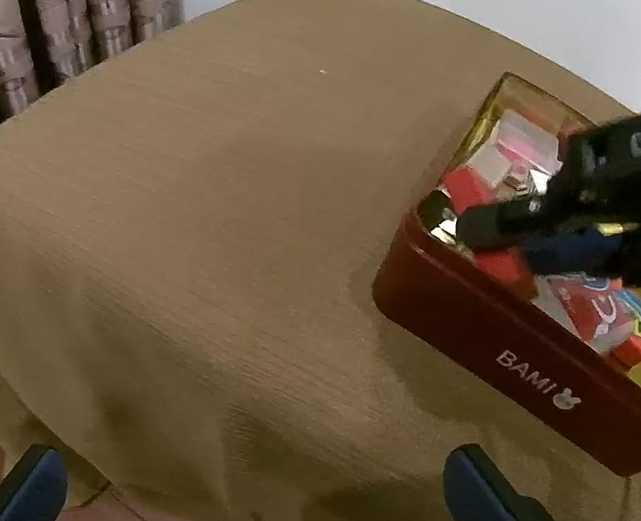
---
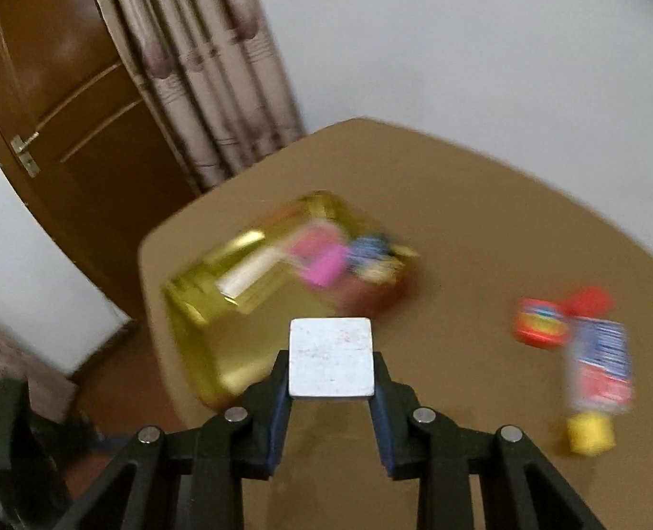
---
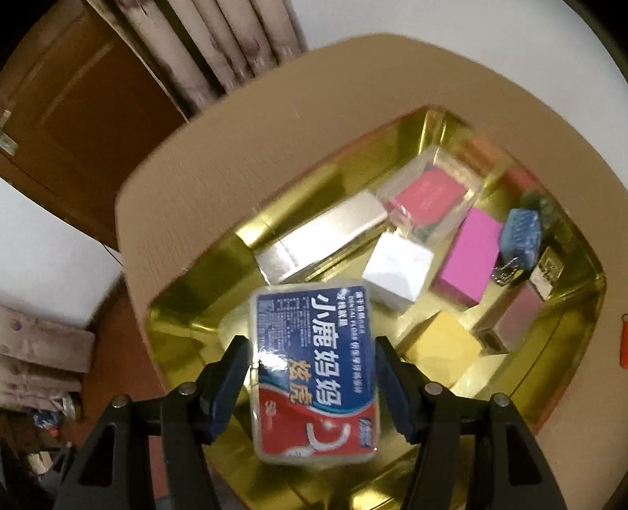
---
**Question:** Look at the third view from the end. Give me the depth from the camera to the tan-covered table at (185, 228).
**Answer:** ~21.6 cm.

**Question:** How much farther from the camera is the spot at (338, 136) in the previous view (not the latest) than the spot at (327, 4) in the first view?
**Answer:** 11.4 cm.

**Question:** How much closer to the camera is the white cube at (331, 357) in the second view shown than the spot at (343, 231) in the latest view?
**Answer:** 7.5 cm.

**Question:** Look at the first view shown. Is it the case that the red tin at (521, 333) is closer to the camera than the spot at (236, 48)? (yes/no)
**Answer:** Yes.

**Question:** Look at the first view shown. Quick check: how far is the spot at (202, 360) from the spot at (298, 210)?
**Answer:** ~9.2 cm.

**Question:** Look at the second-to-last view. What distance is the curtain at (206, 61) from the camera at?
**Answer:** ~64.8 cm.

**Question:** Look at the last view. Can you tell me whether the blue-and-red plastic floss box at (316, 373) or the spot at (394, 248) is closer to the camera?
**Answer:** The blue-and-red plastic floss box at (316, 373).

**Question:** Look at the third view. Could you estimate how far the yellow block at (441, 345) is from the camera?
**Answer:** ~12.2 cm.

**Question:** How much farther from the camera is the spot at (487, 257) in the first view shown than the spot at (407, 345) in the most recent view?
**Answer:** 4.6 cm.

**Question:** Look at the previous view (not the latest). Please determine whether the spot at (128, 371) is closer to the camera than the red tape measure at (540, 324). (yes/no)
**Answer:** No.

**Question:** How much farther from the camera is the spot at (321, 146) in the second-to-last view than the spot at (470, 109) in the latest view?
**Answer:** 35.1 cm.

